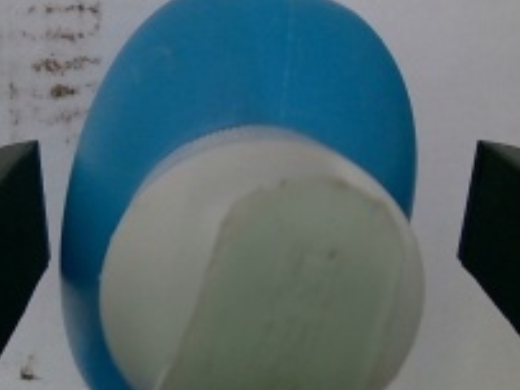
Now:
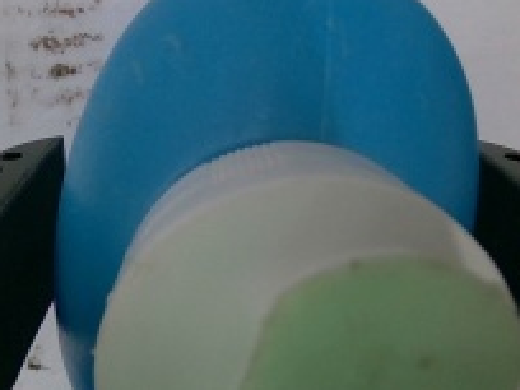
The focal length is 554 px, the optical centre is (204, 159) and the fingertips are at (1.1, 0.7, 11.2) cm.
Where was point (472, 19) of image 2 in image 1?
[444, 48]
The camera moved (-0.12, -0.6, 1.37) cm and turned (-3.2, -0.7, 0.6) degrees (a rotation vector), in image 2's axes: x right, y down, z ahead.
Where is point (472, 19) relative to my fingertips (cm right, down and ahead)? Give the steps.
Match in image 1: (444, 48)
Lens distortion: small
With the camera's turn undone = (444, 48) rotated by (3.2, 0.7, -0.6) degrees = (454, 12)
Disparity in x = 454 - 472 = -18 px
Pixels from centre = 454 - 204 = 250 px
Depth = (focal length * move right - pixels from centre * move ahead) / disparity = (554 * (-0.12) - 250 * 1.37) / (-18) = (-66.48 - 342.5) / (-18) = -408.98 / (-18) = 22.7 cm
Right of the camera = (x - centre x) * depth / focal length = (472 - 204) * 22.7 / 554 = 11.0 cm
Down from the camera = (y - centre y) * depth / focal length = (19 - 159) * 22.7 / 554 = -5.7 cm
Offset = (right, down, depth) - fingertips = (11.0, -5.7, 22.7) - (1.1, 0.7, 11.2) = (9.9, -6.4, 11.5) cm
If I closed now, would that point be between the fingertips? no
